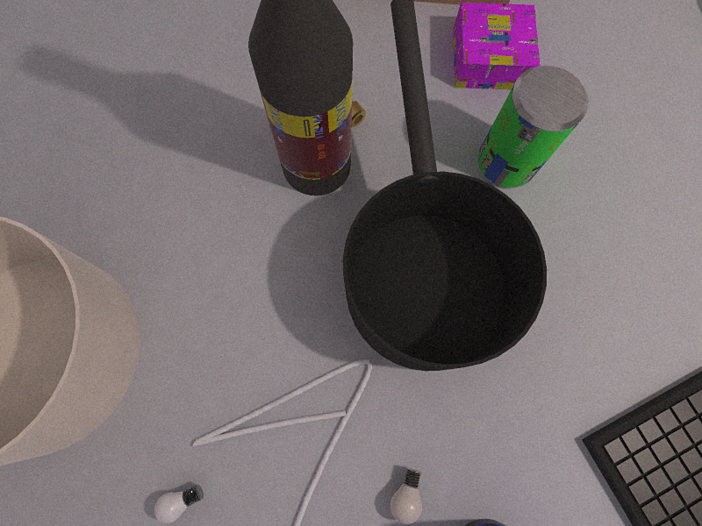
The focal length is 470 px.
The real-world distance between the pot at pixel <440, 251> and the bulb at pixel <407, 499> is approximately 236 millimeters.
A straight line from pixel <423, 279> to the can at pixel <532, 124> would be 176 millimeters long.
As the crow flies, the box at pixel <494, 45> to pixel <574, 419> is 398 millimeters.
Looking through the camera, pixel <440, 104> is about 543 millimeters away.
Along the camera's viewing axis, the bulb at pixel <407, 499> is 406 millimeters out.
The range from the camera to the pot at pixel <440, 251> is 490 millimeters.
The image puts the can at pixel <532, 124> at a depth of 402 millimeters.
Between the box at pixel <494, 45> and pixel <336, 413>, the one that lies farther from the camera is the box at pixel <494, 45>.
